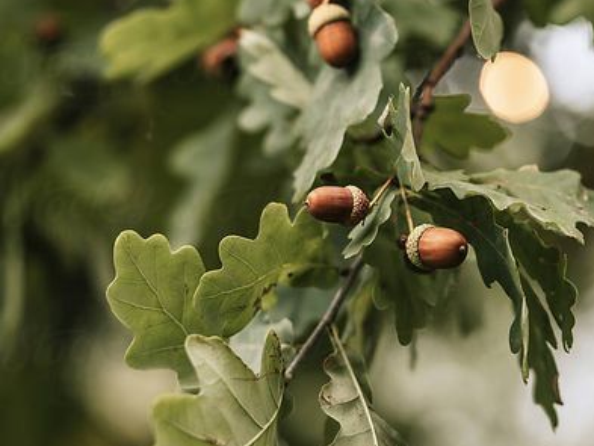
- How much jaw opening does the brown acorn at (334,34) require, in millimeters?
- Looks like 14 mm.
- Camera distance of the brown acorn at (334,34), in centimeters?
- Maybe 61.5 cm.
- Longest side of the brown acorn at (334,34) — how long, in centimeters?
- Estimated 2.3 cm.
